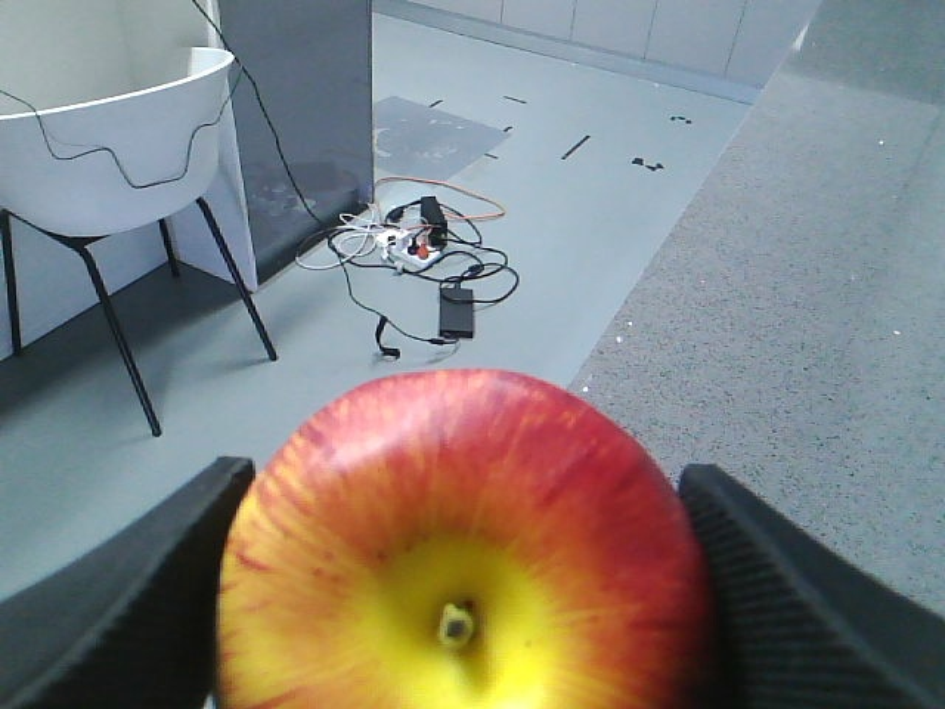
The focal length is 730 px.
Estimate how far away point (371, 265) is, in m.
2.301
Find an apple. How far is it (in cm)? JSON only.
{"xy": [461, 539], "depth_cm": 9.5}
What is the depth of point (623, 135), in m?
3.184
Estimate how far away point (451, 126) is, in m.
3.146
